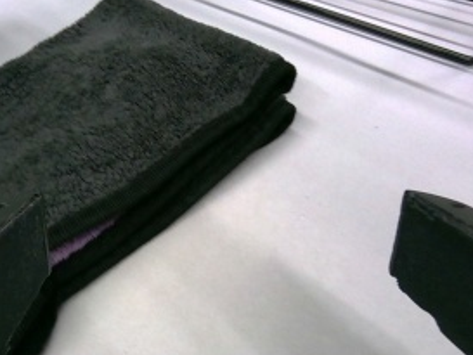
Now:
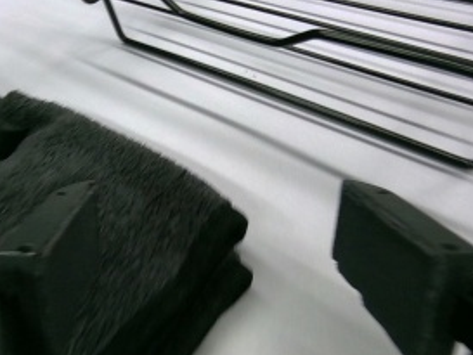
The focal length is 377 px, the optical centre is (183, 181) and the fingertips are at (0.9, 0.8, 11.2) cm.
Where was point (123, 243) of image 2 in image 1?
[202, 85]
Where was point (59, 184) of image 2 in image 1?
[156, 49]
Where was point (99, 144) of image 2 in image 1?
[184, 28]
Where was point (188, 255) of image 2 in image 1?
[252, 90]
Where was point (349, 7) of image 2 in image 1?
out of view
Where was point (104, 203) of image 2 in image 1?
[190, 61]
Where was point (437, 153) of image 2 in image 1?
[445, 52]
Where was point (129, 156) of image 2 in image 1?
[208, 35]
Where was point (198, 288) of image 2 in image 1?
[255, 114]
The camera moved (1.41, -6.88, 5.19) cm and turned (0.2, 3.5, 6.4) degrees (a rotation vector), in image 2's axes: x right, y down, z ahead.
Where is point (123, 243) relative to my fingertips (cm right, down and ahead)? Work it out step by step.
Match in image 1: (202, 85)
Lens distortion: small
Corrected for the turn = (202, 85) rotated by (-0.2, -3.5, -6.4) degrees = (168, 86)
Shift in y = 86 - 243 = -157 px
Pixels from centre = 86 - 181 = -95 px
Depth = (focal length · move down - pixels from centre · move ahead) / shift = (377 · (-6.88) - (-95) · 5.19) / (-157) = (-2593.76 - (-493.05)) / (-157) = -2100.71 / (-157) = 13.4 cm
Right of the camera = (x - centre x) · depth / focal length = (123 - 183) · 13.4 / 377 = -2.1 cm
Down from the camera = (y - centre y) · depth / focal length = (243 - 181) · 13.4 / 377 = 2.2 cm
From the fingertips = (right, down, depth) - fingertips = (-2.1, 2.2, 13.4) - (0.9, 0.8, 11.2) = (-3.0, 1.4, 2.2) cm
Between the fingers? no
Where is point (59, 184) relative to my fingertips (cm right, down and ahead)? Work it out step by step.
Match in image 1: (156, 49)
Lens distortion: small
Corrected for the turn = (156, 49) rotated by (-0.2, -3.5, -6.4) degrees = (118, 55)
Shift in y = 55 - 184 = -129 px
Pixels from centre = 55 - 181 = -126 px
Depth = (focal length · move down - pixels from centre · move ahead) / shift = (377 · (-6.88) - (-126) · 5.19) / (-129) = (-2593.76 - (-653.94)) / (-129) = -1939.82 / (-129) = 15.0 cm
Right of the camera = (x - centre x) · depth / focal length = (59 - 183) · 15.0 / 377 = -4.9 cm
Down from the camera = (y - centre y) · depth / focal length = (184 - 181) · 15.0 / 377 = 0.1 cm
From the fingertips = (right, down, depth) - fingertips = (-4.9, 0.1, 15.0) - (0.9, 0.8, 11.2) = (-5.8, -0.7, 3.8) cm
Between the fingers? no
